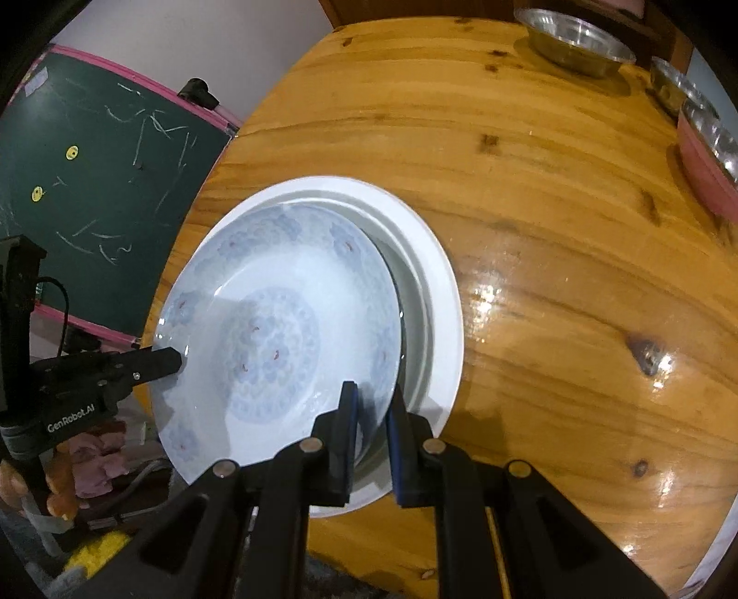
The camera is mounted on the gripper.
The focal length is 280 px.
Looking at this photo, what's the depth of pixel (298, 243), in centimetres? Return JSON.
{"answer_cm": 16.2}
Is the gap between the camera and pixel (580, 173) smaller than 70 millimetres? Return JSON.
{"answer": false}
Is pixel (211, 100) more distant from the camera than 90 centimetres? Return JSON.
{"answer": false}
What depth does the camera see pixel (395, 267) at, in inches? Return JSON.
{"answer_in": 5.8}
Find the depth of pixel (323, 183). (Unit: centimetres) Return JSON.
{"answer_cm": 17.5}
